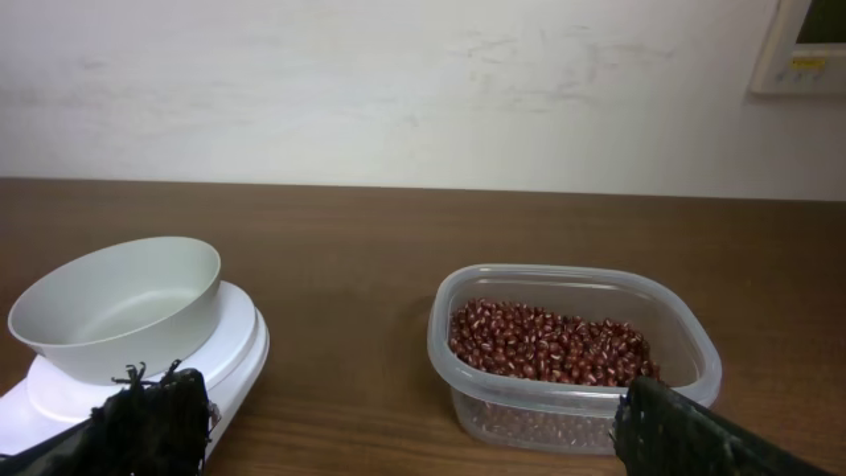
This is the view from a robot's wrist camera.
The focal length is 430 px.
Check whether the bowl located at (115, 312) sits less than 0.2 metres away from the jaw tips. no
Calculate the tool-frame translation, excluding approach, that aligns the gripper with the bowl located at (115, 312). left: 0.233 metres, down: 0.116 metres
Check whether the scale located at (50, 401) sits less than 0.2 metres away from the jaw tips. no
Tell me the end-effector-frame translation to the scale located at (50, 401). left: 0.229 metres, down: 0.130 metres, forward: 0.124 metres
